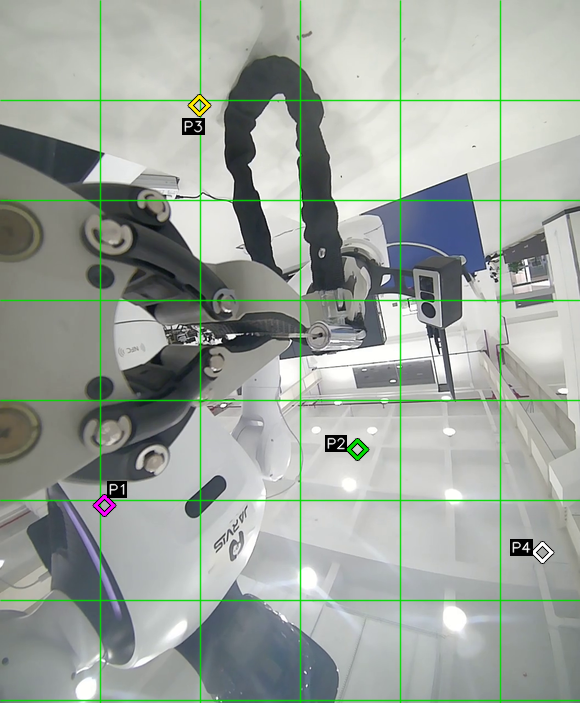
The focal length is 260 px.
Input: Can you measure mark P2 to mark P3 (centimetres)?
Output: 577.5
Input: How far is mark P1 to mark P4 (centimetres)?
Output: 443.4
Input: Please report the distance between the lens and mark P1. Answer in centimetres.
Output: 28.5
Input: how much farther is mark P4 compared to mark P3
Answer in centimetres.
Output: 235.8
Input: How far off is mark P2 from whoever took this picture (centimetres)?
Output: 521.3
